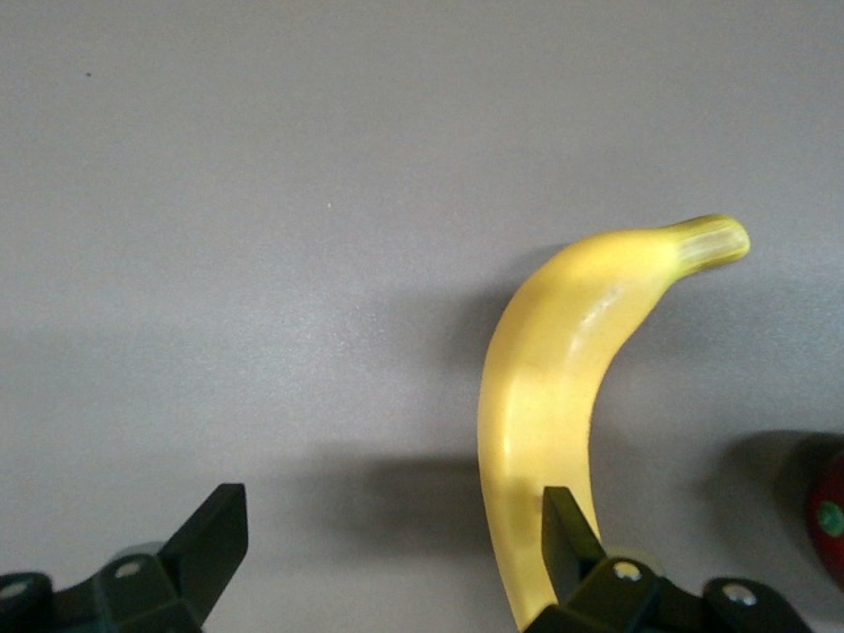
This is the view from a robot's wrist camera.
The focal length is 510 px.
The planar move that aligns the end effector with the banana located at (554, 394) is five centimetres right and four centimetres up.
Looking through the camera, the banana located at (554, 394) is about sixteen centimetres away.
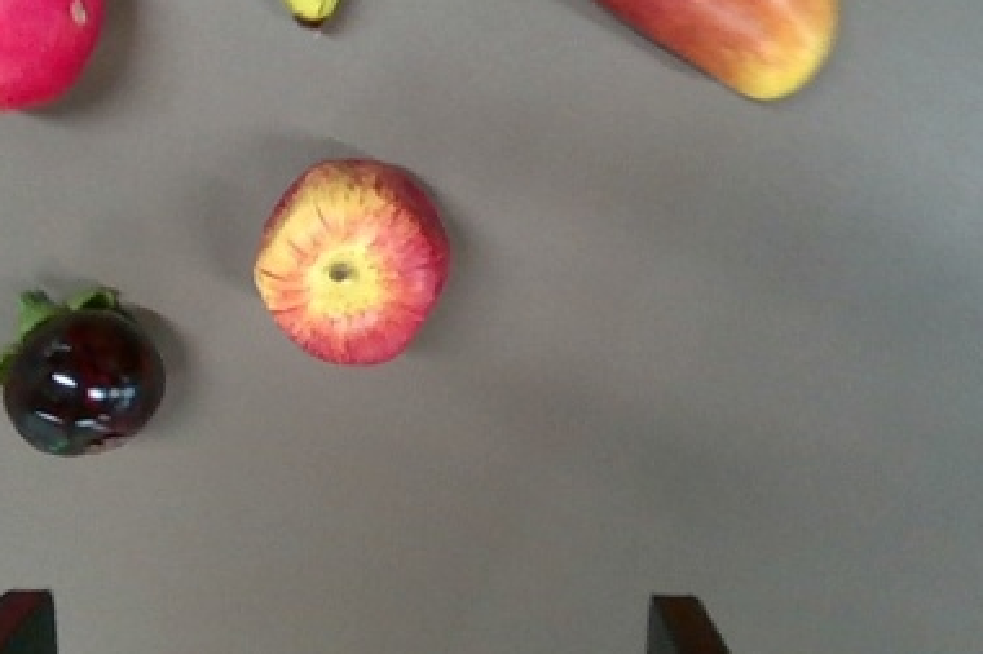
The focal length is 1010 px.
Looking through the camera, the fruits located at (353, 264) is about thirty-five centimetres away.
